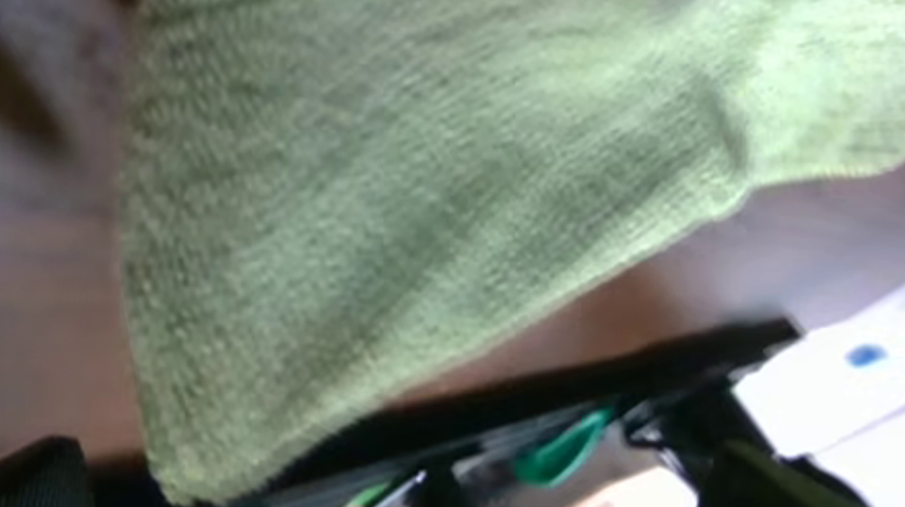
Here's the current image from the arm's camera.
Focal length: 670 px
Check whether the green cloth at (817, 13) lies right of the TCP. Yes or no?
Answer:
Yes.
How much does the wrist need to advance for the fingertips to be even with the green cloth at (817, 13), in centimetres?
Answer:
Roughly 10 cm.
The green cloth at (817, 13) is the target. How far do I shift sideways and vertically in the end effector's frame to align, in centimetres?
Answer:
Right: 10 cm and up: 5 cm.
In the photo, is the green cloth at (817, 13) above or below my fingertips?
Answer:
Above.
